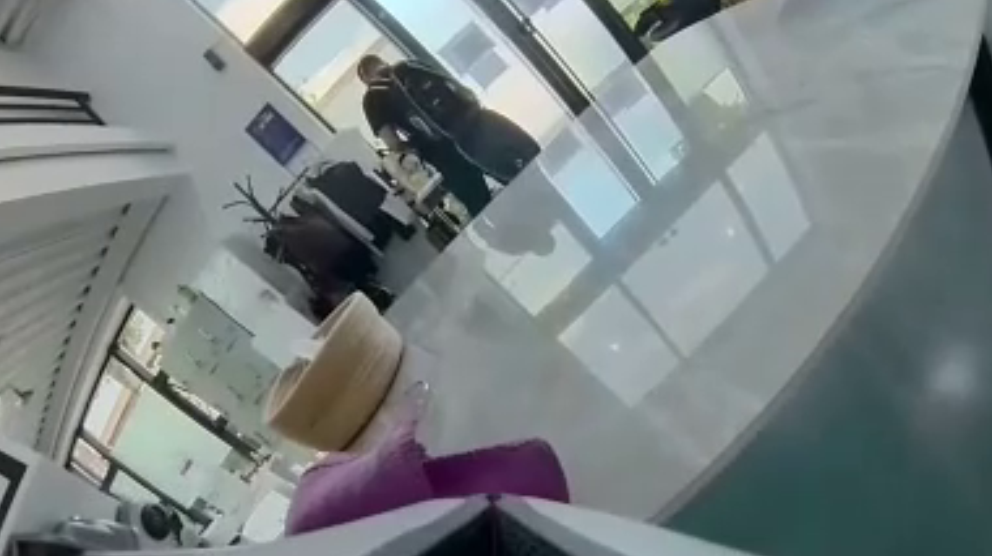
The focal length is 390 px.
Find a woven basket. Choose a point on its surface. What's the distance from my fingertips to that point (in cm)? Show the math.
Where the fingertips would meet: at (470, 491), depth ~ 10.7 cm
Woven basket: at (332, 395), depth ~ 40.3 cm
Ahead = object depth - fingertip depth = 40.3 - 10.7 = 29.6 cm
Right of the fingertips ~ -16.7 cm
Down from the fingertips ~ 4.3 cm
Total distance = sqrt(ahead**2 + right**2 + down**2) = sqrt(29.6**2 + (-16.7)**2 + 4.3**2) = 34.3 cm
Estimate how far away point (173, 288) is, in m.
2.96
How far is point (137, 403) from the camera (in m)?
3.50
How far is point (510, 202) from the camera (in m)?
0.67
